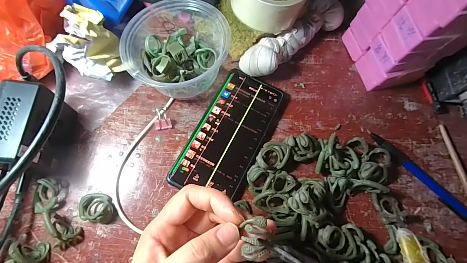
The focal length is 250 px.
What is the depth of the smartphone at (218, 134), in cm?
28.9
